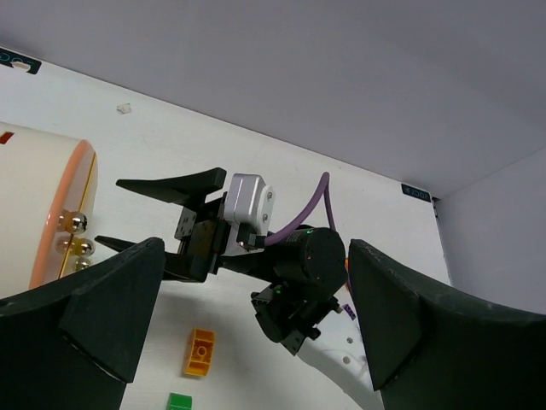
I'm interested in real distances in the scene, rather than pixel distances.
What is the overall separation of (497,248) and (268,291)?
70.8 cm

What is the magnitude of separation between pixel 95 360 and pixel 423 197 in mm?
983

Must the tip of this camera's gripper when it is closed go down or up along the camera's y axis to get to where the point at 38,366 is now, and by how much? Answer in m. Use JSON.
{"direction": "down", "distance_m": 0.016}

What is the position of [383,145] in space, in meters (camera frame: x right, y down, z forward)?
(0.275, -0.147, 0.787)

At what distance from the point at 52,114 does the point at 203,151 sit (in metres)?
0.270

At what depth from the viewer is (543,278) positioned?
28.13 inches

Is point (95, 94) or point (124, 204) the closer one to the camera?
point (124, 204)

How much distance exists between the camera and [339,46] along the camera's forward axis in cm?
56.1

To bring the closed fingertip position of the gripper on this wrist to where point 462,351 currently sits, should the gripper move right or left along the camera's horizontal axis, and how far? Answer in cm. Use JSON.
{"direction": "right", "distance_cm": 4.1}

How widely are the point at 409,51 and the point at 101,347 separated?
0.631 m

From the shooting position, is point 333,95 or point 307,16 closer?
point 307,16

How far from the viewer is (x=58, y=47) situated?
0.583 metres

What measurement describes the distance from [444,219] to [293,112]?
58.0 centimetres

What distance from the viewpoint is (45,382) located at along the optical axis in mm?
73

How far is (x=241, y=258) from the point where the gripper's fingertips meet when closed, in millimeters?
206

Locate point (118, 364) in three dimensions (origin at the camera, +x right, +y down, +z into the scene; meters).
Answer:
(-0.047, 0.050, 0.106)

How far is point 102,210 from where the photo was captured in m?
0.547

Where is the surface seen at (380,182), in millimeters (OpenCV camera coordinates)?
(299, -68, 883)

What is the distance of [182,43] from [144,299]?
21.71 inches

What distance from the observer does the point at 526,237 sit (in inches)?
30.01

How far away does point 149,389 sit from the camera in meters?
0.474

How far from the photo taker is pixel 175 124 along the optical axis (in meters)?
0.678

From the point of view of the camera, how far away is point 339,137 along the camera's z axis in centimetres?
77.0

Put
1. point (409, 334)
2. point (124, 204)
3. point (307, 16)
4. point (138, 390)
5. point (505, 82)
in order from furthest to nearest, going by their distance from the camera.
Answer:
point (505, 82)
point (124, 204)
point (307, 16)
point (138, 390)
point (409, 334)

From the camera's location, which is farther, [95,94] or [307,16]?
[95,94]

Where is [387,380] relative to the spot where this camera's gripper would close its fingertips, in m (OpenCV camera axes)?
(0.042, 0.035, -0.050)

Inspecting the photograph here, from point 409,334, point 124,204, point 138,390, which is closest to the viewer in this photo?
point 409,334
